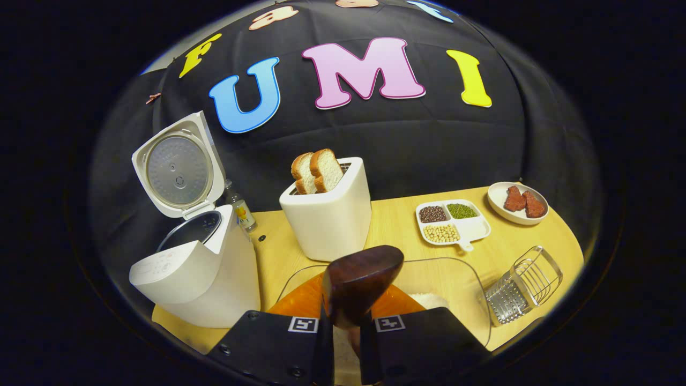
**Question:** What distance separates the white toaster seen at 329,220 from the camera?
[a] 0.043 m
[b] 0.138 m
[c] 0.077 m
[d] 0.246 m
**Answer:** d

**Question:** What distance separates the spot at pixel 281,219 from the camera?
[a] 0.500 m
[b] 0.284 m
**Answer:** a

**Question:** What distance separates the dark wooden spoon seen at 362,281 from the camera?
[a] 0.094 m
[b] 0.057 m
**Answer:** b

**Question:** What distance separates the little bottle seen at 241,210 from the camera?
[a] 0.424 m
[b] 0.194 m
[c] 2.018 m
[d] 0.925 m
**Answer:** a

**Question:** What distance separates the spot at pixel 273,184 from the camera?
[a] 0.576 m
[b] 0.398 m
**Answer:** a

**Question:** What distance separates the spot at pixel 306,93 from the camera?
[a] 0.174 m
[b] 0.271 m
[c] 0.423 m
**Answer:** c

